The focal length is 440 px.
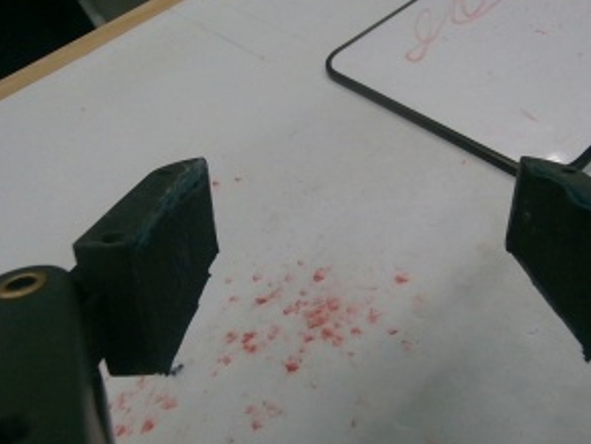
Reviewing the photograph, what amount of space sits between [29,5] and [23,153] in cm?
146.3

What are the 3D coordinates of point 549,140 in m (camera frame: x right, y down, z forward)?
(0.109, -0.035, 0.178)

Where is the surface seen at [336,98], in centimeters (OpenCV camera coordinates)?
(2.4, -6.9, 24.4)

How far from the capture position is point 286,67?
27.9 cm

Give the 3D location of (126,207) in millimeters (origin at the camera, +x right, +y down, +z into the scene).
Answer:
(-32, -3, 89)

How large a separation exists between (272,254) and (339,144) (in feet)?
0.224

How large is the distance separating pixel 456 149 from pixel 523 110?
0.120ft

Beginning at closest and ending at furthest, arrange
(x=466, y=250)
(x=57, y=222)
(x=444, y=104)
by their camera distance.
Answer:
(x=466, y=250) → (x=444, y=104) → (x=57, y=222)

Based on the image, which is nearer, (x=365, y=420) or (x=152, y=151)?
(x=365, y=420)

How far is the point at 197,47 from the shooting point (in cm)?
33.1

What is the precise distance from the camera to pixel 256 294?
17.9 cm

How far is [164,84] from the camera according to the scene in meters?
0.309

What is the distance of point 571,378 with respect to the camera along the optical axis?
12.6cm

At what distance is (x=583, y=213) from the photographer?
8.0cm

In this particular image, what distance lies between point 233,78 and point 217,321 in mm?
174

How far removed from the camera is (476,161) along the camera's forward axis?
7.37 inches

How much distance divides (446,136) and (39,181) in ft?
0.769

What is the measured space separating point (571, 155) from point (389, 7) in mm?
177

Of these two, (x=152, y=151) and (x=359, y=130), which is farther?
(x=152, y=151)

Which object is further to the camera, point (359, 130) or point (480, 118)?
point (359, 130)

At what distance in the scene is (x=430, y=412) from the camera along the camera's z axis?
0.133 metres

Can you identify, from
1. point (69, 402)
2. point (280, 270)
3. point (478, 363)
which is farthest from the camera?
point (280, 270)

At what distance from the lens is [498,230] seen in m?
0.164
